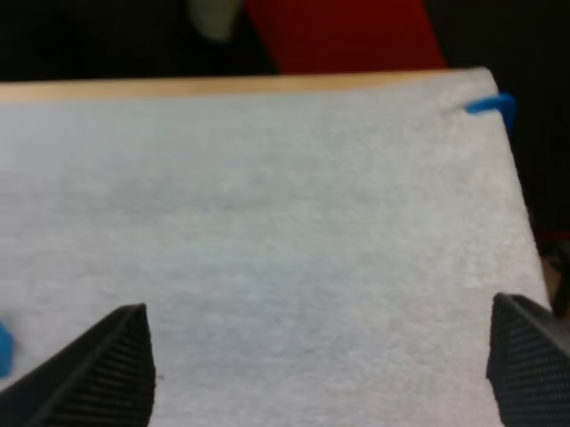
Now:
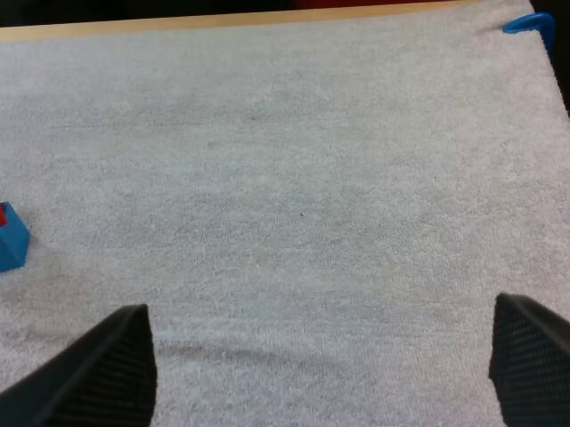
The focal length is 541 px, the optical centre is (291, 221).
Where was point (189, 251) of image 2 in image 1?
[170, 361]
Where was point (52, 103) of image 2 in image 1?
[25, 184]
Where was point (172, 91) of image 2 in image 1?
[147, 172]
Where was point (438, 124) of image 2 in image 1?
[405, 218]
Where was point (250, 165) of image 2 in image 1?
[227, 261]
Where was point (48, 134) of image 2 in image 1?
[23, 222]
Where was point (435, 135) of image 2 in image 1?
[402, 231]
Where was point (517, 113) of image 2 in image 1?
[479, 208]
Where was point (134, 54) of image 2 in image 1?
[106, 127]
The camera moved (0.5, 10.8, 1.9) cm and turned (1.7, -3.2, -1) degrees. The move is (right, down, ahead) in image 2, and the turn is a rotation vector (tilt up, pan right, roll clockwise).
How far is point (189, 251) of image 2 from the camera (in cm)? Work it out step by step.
Match in image 1: (170, 361)
Lens distortion: small
Corrected for the turn = (170, 361) rotated by (-1.7, 3.2, 1) degrees = (198, 375)
Shift in y = 375 − 251 = 124 px
Pixels from centre = 375 − 221 = 154 px
Depth = (focal length × move down − pixels from centre × move ahead) / shift = (541 × 10.8 − 154 × 1.9) / 124 = (5842.8 − 292.6) / 124 = 5550.2 / 124 = 44.8 cm
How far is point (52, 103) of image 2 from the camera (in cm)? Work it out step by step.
Match in image 1: (25, 184)
Lens distortion: small
Corrected for the turn = (25, 184) rotated by (-1.7, 3.2, 1) degrees = (62, 197)
Shift in y = 197 − 103 = 94 px
Pixels from centre = 197 − 221 = -24 px
Depth = (focal length × move down − pixels from centre × move ahead) / shift = (541 × 10.8 − (-24) × 1.9) / 94 = (5842.8 − (-45.6)) / 94 = 5888.4 / 94 = 62.6 cm
